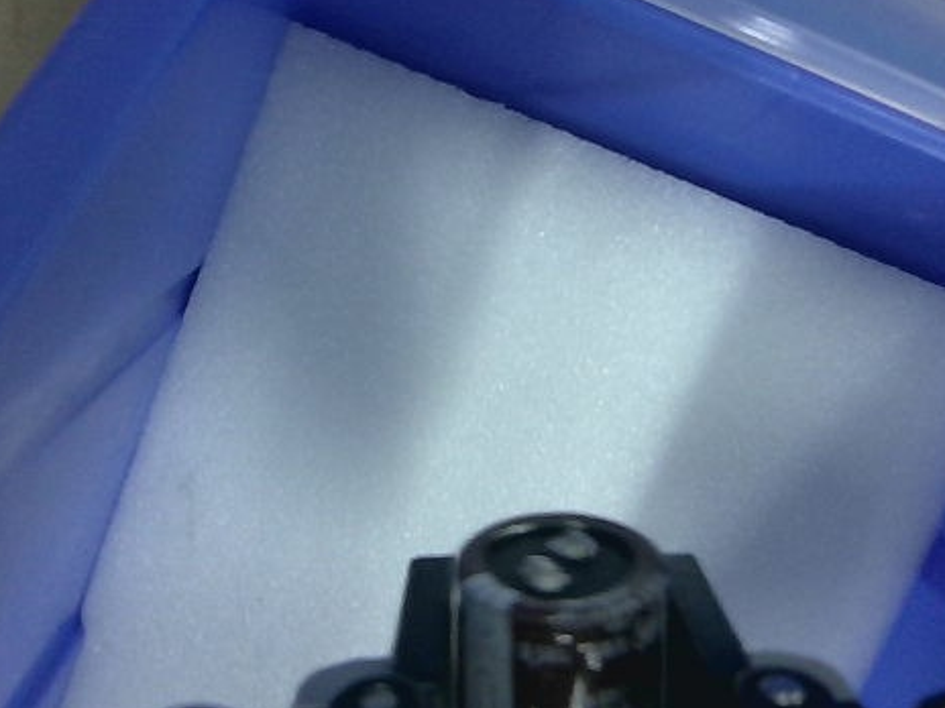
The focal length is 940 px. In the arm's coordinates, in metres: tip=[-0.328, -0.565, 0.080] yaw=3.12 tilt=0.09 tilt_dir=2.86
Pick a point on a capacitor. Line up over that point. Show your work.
Capacitor: pixel (561, 641)
Going straight down, the gripper lands at: (509, 477)
Gap right in the picture ≈ -0.005 m (measured in the arm's xy plane; from this camera angle, the point appears right of the landing spot)
Gap up in the picture ≈ 0.016 m (measured in the arm's xy plane; from this camera angle, the point appears below the landing spot)
Picture right, in the arm's axes = (cos(yaw), sin(yaw)) = (cos(3.12), sin(3.12)) = (-1.000, 0.022)
Picture up, in the arm's axes = (-sin(yaw), cos(yaw)) = (-0.022, -1.000)
Move = gap right · picture right + gap up · picture up = -0.005 · (-1.000, 0.022) + 0.016 · (-0.022, -1.000) = (0.005, -0.016) m
Target = tip + move = (-0.328, -0.565) + (0.005, -0.016) = (-0.323, -0.581) m
Length of the move = √(0.005² + (-0.016)²) = 0.017 m
Already lined up (within 0.02 m)? 0.017 < 0.02, so yes
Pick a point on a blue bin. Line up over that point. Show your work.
Blue bin: pixel (135, 184)
Going straight down, the gripper lands at: (509, 477)
Gap right in the picture ≈ -0.065 m
Gap up in the picture ≈ 0.074 m
Picture right, in the arm's axes = (cos(yaw), sin(yaw)) = (cos(3.12), sin(3.12)) = (-1.000, 0.022)
Picture up, in the arm's axes = (-sin(yaw), cos(yaw)) = (-0.022, -1.000)
Move = gap right · picture right + gap up · picture up = -0.065 · (-1.000, 0.022) + 0.074 · (-0.022, -1.000) = (0.063, -0.075) m
Target = tip + move = (-0.328, -0.565) + (0.063, -0.075) = (-0.265, -0.640) m
Length of the move = √(0.063² + (-0.075)²) = 0.098 m
Already lined up (within 0.02 m)? 0.098 ≥ 0.02, so no
